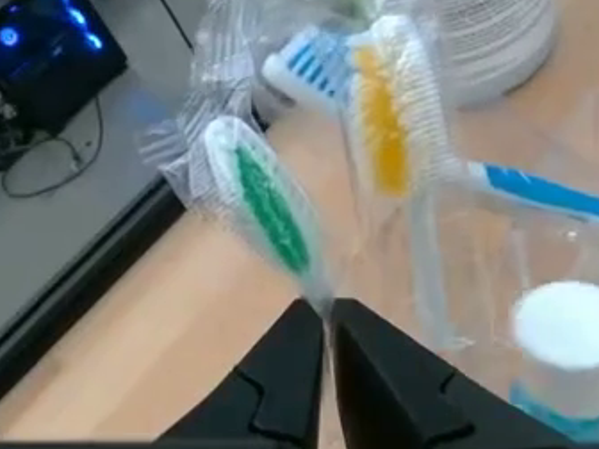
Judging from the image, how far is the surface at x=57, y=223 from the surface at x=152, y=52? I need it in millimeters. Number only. 898
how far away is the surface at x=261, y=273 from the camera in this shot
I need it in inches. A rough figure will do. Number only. 11
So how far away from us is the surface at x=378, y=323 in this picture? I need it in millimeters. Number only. 95
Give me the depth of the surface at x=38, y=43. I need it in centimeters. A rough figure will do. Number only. 212
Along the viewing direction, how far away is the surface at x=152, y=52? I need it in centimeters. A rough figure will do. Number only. 237
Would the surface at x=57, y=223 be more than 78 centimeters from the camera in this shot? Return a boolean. true
